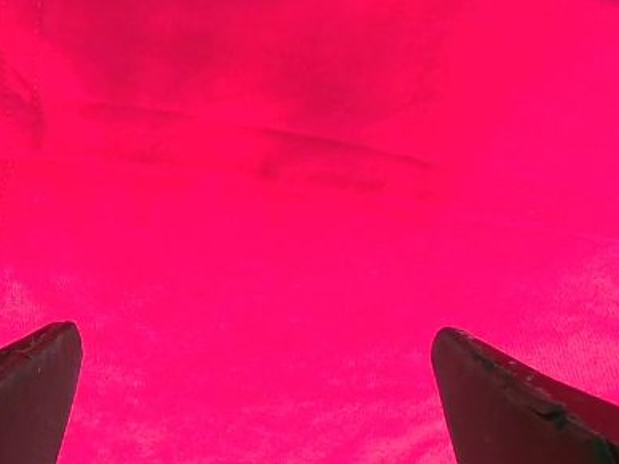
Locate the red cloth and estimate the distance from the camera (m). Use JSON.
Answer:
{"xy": [262, 224], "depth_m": 0.172}

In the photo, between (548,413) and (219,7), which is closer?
(548,413)

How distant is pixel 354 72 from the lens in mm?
154

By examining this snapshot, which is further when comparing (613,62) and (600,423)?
(613,62)

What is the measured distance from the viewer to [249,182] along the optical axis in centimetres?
16.4

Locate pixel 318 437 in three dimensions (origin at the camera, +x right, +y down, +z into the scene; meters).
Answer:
(0.003, 0.074, 0.222)

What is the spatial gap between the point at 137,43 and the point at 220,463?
150mm

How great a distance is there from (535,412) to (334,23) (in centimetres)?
9.5

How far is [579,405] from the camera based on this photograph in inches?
3.85

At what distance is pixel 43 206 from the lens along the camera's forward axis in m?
0.156

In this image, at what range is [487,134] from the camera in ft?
0.557

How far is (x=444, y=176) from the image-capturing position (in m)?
0.174

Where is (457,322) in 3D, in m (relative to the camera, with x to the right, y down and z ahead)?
(0.048, 0.030, 0.204)

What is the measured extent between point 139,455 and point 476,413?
13.3 centimetres

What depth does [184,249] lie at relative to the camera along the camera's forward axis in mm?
171

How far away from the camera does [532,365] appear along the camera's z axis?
8.71 inches

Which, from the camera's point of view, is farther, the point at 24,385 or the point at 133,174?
the point at 133,174

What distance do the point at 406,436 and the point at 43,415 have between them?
0.147m
